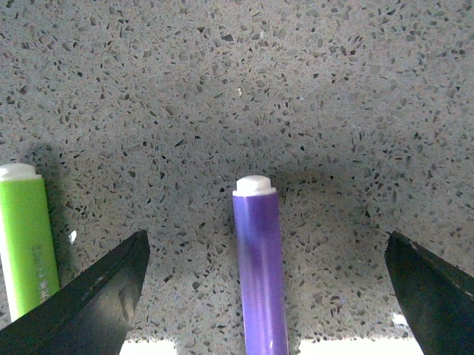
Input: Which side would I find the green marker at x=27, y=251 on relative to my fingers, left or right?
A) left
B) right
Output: A
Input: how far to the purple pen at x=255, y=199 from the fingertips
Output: 0.016 meters.
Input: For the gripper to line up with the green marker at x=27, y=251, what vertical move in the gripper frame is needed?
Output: Down 0.004 meters.
